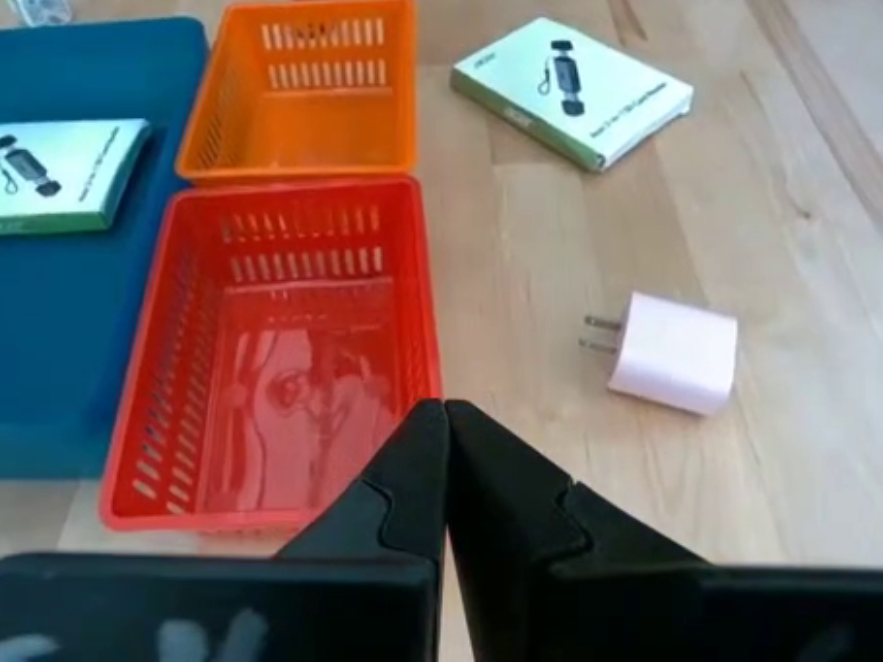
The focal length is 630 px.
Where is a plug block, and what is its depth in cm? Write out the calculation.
Location: (672, 352)
Endpoints: (587, 331), (734, 370)
Apparent size = √((734 − 587)² + (370 − 331)²) = 152 px
Real size ≈ 6.2 cm
Distance = focal length × real size ÷ apparent size = 630 × 6.2 ÷ 152 = 25.7 cm
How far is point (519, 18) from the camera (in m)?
0.445
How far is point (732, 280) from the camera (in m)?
0.299
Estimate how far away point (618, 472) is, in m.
0.248
